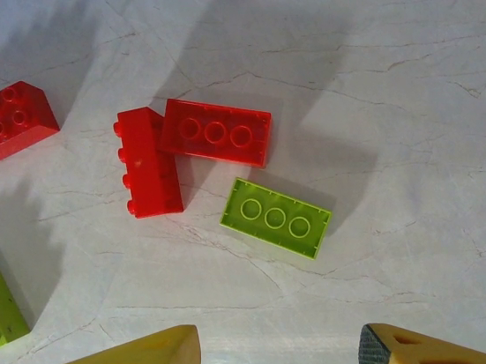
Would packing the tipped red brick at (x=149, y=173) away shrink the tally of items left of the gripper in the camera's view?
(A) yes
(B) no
A

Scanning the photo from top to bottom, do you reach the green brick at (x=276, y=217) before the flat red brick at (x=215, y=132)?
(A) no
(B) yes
A

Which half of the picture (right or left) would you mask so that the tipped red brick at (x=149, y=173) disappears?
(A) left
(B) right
A

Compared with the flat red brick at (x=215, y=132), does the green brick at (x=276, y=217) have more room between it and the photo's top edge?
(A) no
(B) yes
B

